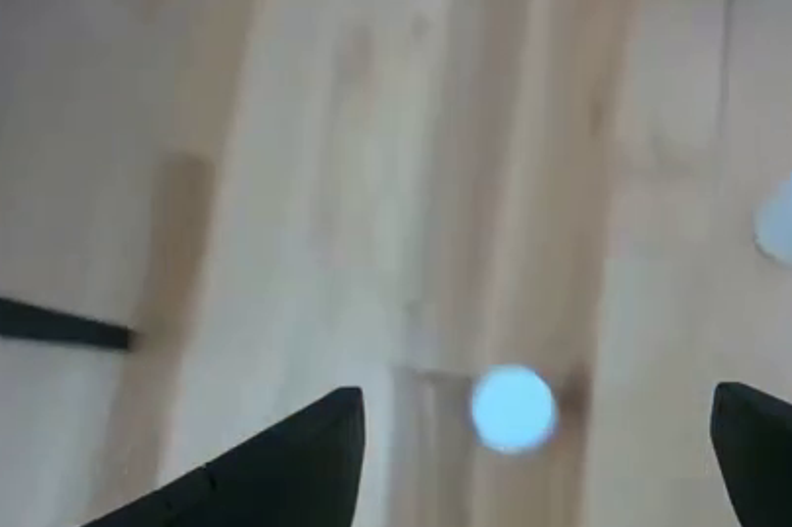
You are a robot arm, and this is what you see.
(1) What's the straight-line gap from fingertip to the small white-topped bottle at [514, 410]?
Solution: About 0.092 m.
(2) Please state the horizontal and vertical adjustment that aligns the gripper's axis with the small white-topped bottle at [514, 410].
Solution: Right: 0.001 m, down: 0.044 m.
